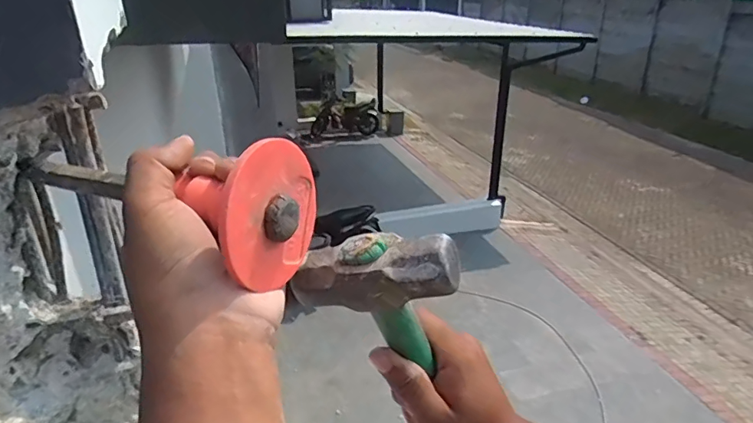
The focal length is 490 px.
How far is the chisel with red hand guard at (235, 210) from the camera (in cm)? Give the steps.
Endpoints: (31, 177), (300, 148)
True size ~ 15.6 cm
Size in pixels = sqrt((300 - 31)**2 + (177 - 148)**2) = 271 px
Distance from the camera = focal length * true size / size in pixels = 490 * 15.6 / 271 = 28.2 cm
